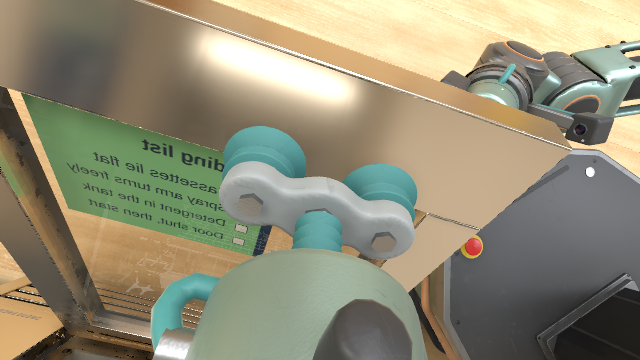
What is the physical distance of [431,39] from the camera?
3.001 ft

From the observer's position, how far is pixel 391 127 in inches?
7.51

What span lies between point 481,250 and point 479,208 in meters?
0.477

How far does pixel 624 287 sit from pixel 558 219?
191mm

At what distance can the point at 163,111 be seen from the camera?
201 mm

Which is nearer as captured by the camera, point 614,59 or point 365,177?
point 365,177

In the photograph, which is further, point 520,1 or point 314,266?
point 520,1

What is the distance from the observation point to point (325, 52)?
0.176 meters

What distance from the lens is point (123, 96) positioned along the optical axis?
0.645 ft

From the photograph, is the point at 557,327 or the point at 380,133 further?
the point at 557,327

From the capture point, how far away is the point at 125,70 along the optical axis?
0.604 feet

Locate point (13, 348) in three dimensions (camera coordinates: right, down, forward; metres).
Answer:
(-0.429, 0.236, 0.459)

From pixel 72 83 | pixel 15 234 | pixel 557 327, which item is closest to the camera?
pixel 72 83

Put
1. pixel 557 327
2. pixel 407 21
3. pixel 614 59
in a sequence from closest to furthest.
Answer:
1. pixel 614 59
2. pixel 557 327
3. pixel 407 21

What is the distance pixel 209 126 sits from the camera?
0.205m

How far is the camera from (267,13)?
33.51 inches

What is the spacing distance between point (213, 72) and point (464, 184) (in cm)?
16.9

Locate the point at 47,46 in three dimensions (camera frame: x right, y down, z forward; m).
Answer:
(-0.148, -0.073, 0.179)

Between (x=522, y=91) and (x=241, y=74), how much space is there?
10.02 inches

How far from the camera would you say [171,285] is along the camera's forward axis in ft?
0.248

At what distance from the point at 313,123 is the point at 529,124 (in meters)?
0.127

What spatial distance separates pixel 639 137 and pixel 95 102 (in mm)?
1377

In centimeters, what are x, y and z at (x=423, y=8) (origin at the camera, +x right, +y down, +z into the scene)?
(28.8, -47.7, 91.4)
